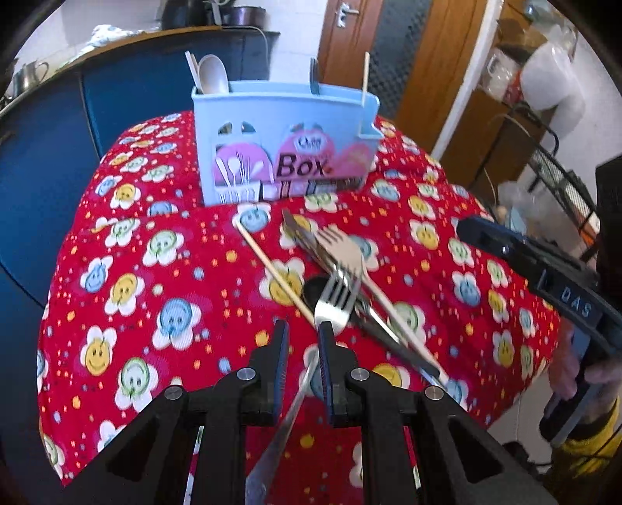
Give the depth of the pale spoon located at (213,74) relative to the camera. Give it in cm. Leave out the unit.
15.3
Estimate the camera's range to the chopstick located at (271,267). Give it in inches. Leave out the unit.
7.2
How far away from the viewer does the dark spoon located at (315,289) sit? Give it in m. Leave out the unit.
0.166
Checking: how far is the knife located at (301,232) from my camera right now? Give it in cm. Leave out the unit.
20.7
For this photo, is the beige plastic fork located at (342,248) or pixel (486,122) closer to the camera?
beige plastic fork located at (342,248)
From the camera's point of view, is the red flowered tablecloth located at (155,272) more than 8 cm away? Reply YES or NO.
YES
